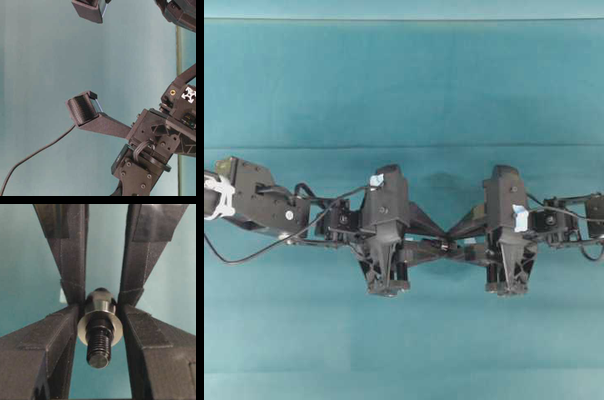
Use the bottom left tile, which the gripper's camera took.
**Point (97, 388) from the washer @ (82, 331), distance? Tell me briefly.**
Roughly 5.9 cm.

**How far off is point (89, 266) from whoever took this picture? Tell me briefly.**
Close to 24.1 cm.

**What's the depth of the washer @ (82, 331) in this frame? Tell me briefly.**
Somewhere near 16.5 cm.

**What distance separates point (22, 274) from the camera? Tell me briefly.**
Roughly 23.2 cm.

**Tell me the distance from the viewpoint to point (145, 216). Tell me briefly.**
12.1 cm.

**Work out how far point (48, 287) is from the camera's viewpoint. Tell me briefly.**
23.0 cm, roughly.

**point (152, 306) further than 60 cm from cam
(Y/N)**
N.

